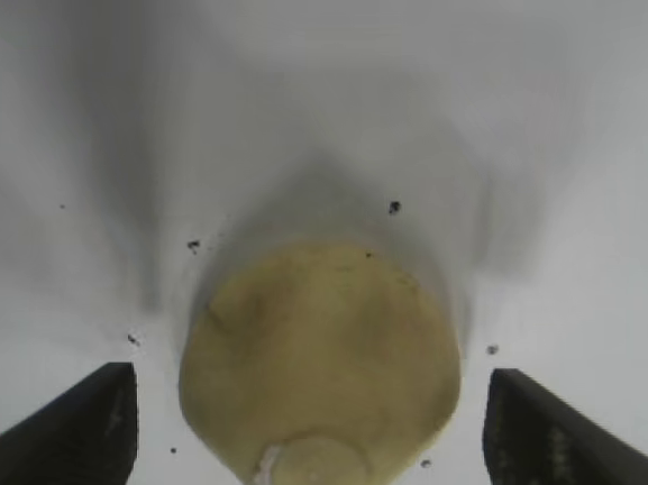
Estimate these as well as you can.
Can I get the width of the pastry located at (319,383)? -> about 0.055 m
